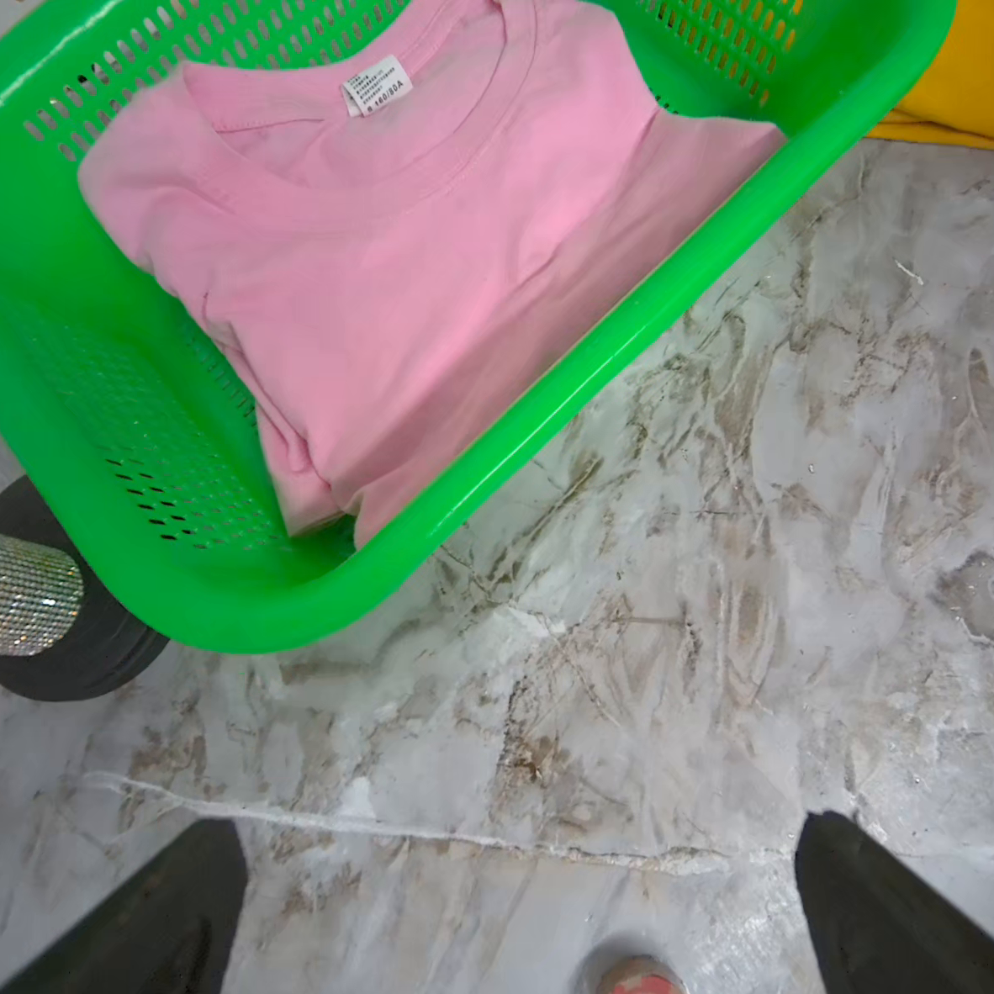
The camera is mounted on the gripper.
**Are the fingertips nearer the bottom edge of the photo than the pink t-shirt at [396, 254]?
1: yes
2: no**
1

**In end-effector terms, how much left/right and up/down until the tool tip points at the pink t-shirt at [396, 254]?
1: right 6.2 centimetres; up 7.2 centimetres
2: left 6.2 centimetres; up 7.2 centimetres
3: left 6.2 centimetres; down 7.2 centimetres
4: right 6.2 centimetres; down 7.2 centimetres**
2

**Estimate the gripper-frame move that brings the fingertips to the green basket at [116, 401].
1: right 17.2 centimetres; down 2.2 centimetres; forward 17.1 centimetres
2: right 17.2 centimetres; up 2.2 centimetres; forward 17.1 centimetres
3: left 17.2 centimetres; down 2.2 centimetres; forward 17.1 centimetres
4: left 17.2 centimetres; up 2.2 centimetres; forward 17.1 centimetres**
4

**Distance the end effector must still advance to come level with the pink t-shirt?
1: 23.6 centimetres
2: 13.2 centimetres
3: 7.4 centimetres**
1

